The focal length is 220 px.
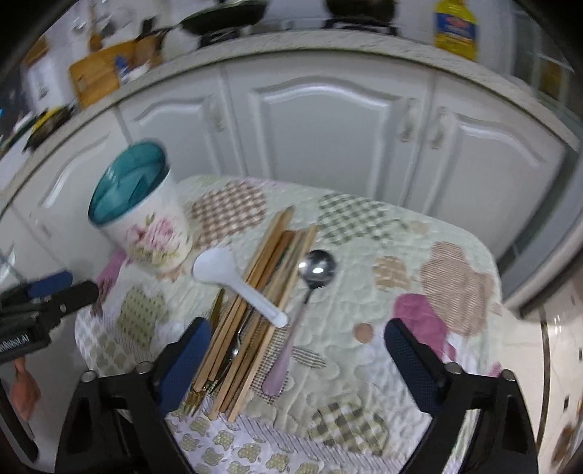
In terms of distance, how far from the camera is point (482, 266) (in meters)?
0.232

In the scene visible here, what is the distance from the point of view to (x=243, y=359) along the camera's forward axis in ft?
0.637

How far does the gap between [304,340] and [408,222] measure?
0.698ft

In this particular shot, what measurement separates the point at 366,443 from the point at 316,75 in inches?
22.30

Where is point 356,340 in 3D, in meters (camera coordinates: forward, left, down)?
(0.202, -0.061, 0.079)

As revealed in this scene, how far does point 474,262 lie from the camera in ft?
0.776

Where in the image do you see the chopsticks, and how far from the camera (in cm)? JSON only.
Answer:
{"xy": [269, 269], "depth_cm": 25.2}

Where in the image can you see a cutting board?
(97, 78)

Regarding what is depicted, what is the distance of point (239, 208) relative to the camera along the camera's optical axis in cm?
32.4

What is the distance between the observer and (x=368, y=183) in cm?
52.8

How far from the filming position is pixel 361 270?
24.9 centimetres

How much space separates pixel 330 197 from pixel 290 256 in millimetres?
122

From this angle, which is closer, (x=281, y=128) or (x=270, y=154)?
(x=281, y=128)

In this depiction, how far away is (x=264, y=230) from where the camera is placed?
0.294 m

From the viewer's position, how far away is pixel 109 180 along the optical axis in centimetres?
21.1

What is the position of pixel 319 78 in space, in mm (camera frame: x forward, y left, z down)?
(343, -52, -364)

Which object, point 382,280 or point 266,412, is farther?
point 382,280

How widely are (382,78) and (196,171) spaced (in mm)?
592

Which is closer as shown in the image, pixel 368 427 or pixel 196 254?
pixel 368 427
